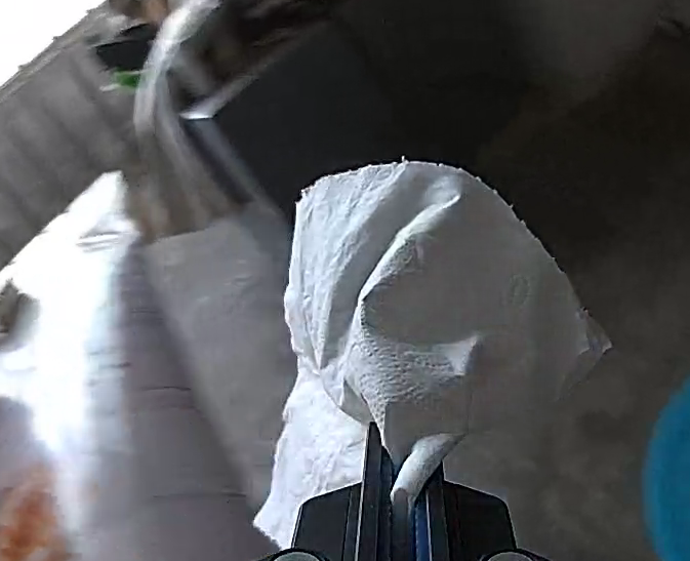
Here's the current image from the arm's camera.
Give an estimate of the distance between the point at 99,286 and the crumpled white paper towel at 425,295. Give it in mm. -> 432
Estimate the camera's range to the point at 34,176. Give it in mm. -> 2052
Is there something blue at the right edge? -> Yes, a rounded blue shape is partly visible there.
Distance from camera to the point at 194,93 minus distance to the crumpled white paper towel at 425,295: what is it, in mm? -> 868
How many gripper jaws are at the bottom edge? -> Two jaws
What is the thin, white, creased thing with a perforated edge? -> A paper towel or tissue
